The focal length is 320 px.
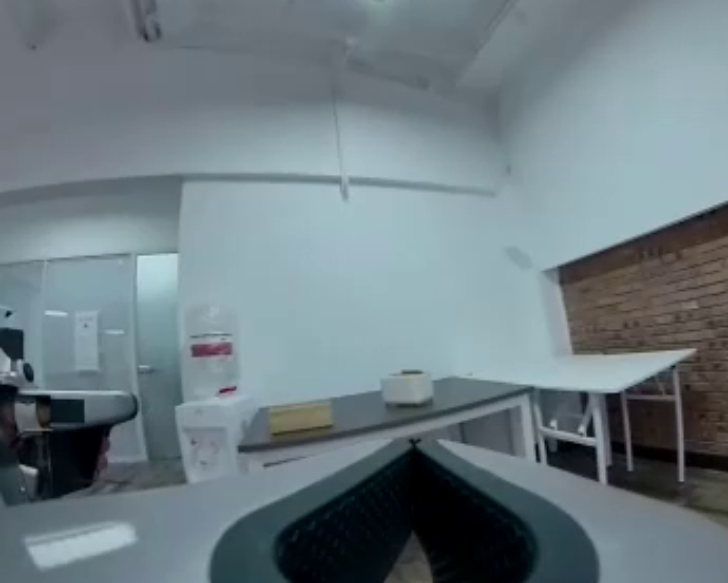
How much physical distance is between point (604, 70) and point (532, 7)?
0.64 meters

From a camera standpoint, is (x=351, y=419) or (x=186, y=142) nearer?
(x=351, y=419)

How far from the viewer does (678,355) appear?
95.6 cm

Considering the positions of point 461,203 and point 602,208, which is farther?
point 461,203

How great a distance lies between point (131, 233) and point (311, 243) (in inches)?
106.24

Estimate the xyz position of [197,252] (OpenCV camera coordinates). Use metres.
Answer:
(-0.923, -0.213, 1.723)

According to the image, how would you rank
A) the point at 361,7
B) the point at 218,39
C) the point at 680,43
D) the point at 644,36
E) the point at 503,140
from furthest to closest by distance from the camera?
1. the point at 503,140
2. the point at 218,39
3. the point at 361,7
4. the point at 644,36
5. the point at 680,43

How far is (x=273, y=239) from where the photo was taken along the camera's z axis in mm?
1821

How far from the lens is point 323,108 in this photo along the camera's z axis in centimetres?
200.2

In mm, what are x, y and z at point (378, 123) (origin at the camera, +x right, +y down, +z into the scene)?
(73, -1149, 2068)

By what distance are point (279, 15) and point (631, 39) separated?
2136 mm

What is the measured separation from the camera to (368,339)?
1826 mm

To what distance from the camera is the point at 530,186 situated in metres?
2.05

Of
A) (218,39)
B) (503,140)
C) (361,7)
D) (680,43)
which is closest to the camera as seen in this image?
(680,43)

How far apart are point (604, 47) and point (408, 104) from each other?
1.37 m

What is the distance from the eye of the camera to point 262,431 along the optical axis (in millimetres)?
1122

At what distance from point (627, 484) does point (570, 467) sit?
40.1cm

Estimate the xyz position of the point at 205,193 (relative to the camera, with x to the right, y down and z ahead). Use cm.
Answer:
(-92.8, -56.1, 178.8)

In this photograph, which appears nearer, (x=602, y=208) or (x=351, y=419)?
(x=351, y=419)

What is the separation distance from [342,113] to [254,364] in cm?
166.4

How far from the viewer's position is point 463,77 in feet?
7.03

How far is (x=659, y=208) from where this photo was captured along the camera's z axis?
115.8 cm

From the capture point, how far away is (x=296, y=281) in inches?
71.03
